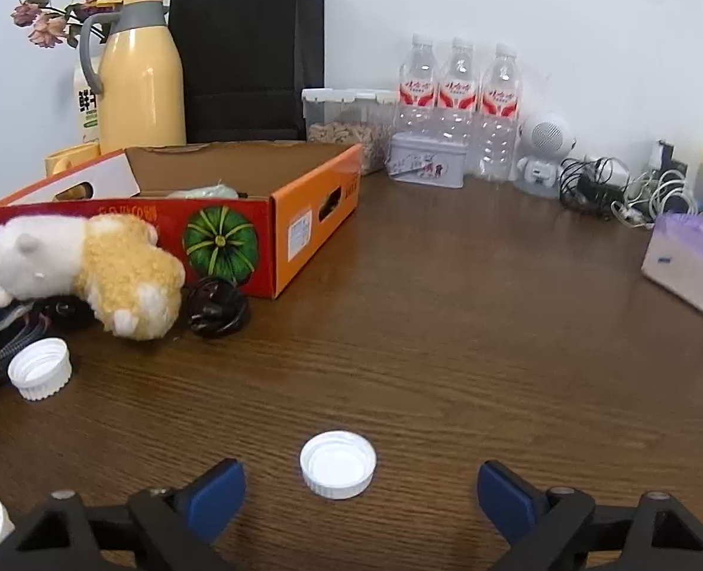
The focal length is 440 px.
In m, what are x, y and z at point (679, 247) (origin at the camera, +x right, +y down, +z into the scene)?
(0.308, -0.051, 0.333)

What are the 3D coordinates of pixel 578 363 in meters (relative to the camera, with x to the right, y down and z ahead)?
(0.139, 0.044, 0.242)

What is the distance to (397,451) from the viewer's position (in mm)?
180

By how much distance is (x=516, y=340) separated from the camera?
0.262 meters

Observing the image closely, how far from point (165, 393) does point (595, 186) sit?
0.616m

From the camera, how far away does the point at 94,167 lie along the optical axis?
47.0cm

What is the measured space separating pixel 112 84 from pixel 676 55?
2.797 feet

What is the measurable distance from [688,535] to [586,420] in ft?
0.497

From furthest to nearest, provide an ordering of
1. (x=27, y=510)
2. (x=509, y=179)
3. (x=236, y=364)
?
(x=509, y=179) > (x=236, y=364) > (x=27, y=510)

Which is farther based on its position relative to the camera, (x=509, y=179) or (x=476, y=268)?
(x=509, y=179)

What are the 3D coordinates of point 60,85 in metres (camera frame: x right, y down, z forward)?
(-0.707, -0.530, 0.829)

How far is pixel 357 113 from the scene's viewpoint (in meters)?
0.582

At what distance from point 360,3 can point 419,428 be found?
693mm

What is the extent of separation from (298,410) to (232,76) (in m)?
0.606

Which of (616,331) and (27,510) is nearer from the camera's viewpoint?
(27,510)

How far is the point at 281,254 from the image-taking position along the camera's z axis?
0.946 ft

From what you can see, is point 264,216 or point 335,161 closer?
point 264,216

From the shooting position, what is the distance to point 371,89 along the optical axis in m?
0.691

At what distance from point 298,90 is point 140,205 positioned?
0.413 metres

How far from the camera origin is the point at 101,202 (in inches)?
11.36

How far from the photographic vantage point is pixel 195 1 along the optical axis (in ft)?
1.943

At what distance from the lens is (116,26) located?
0.500 m

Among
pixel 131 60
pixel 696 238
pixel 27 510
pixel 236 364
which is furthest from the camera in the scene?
pixel 131 60
